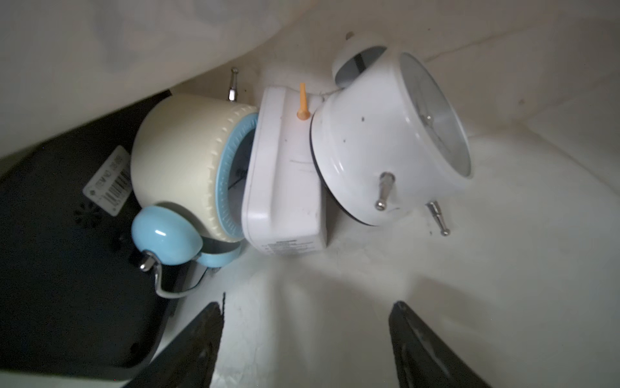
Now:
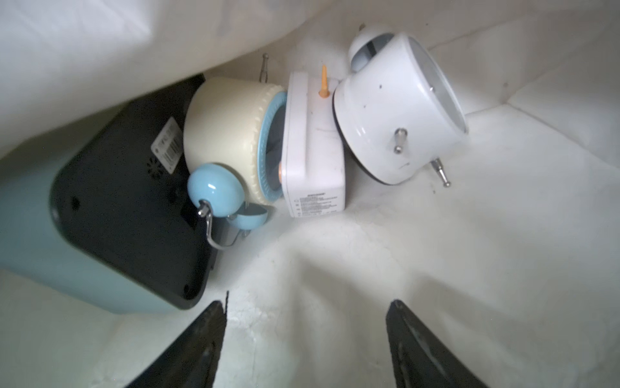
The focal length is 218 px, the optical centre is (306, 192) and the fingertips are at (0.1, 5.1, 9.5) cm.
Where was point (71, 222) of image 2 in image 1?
out of view
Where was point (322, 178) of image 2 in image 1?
[292, 224]
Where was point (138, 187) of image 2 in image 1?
[65, 241]
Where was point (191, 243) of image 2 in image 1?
[143, 292]
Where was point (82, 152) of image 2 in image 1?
out of view
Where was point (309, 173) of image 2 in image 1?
[277, 218]
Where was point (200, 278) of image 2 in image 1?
[154, 330]
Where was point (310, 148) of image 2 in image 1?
[280, 186]
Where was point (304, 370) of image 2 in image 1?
out of view
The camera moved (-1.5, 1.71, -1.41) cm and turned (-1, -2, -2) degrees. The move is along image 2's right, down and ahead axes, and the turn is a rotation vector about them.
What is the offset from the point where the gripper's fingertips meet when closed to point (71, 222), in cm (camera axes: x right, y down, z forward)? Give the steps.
Same point in image 1: out of view, so can't triangulate
Depth ≈ 7.9 cm
Right of the camera = (x - centre x) · depth / focal length = (71 - 306) · 7.9 / 218 = -8.5 cm
Down from the camera = (y - centre y) · depth / focal length = (222 - 192) · 7.9 / 218 = 1.1 cm
Offset = (right, down, depth) - fingertips = (-8.5, 1.1, 7.9) - (0.1, 5.1, 9.5) = (-8.6, -4.0, -1.6) cm
Between the fingers? no
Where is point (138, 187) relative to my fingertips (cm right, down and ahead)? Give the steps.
Same point in image 1: (65, 241)
Lens distortion: small
Without the rotation = (65, 241) rotated by (1, 2, 2) degrees = (81, 227)
Disparity in x = 81 - 138 = -57 px
Pixels from centre = 81 - 306 = -225 px
Depth = (focal length · move right - pixels from centre · move ahead) / disparity = (218 · (-1.5) - (-225) · (-1.41)) / (-57) = (-327 - 317.25) / (-57) = -644.25 / (-57) = 11.3 cm
Right of the camera = (x - centre x) · depth / focal length = (138 - 306) · 11.3 / 218 = -8.7 cm
Down from the camera = (y - centre y) · depth / focal length = (187 - 192) · 11.3 / 218 = -0.3 cm
Offset = (right, down, depth) - fingertips = (-8.7, -0.3, 11.3) - (0.1, 5.1, 9.5) = (-8.8, -5.4, 1.8) cm
Between the fingers? no
